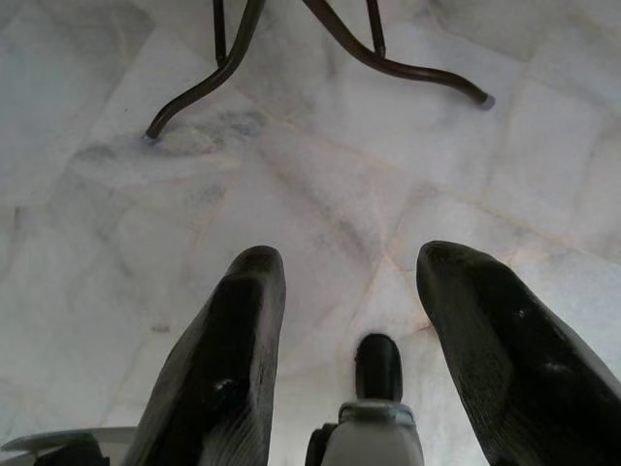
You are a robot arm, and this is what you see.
- How much distance separates the camera from the spot at pixel [98, 244] (millimetres)? Roughly is fine. Don't use digits.
- seven hundred forty-seven millimetres
- Is the camera more than 40 millimetres away from the spot at pixel [481, 441]?
- yep
- Straight-line distance, the spot at pixel [98, 244] to the spot at pixel [108, 122] (millimetres)? Roughly is fine. Don't use digits.
- two hundred sixty-seven millimetres
- need distance the spot at pixel [588, 19] to the spot at pixel [481, 441]
Give it in millimetres. Roughly is fine. Don't use digits.
- nine hundred sixty-one millimetres
- Which is at a greater distance from the camera, the spot at pixel [400, 373] or the spot at pixel [588, 19]?
- the spot at pixel [588, 19]
- The spot at pixel [414, 130] is how far from the camera (millimetres)? Roughly is fine. Don't use digits.
- seven hundred nineteen millimetres
